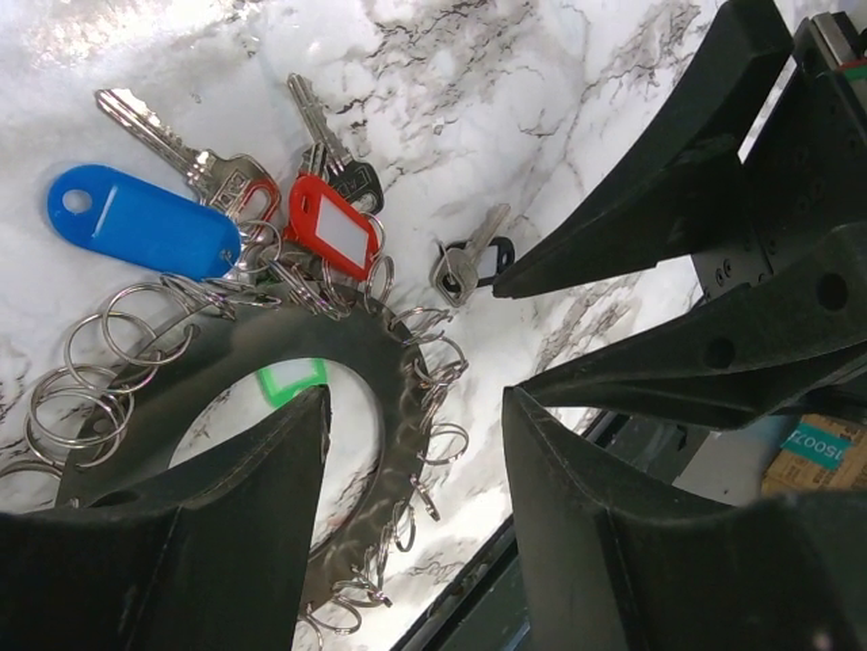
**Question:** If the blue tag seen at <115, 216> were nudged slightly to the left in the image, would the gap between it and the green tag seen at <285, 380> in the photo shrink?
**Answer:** No.

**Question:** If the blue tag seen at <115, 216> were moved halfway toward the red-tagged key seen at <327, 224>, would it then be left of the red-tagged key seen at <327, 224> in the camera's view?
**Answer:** Yes.

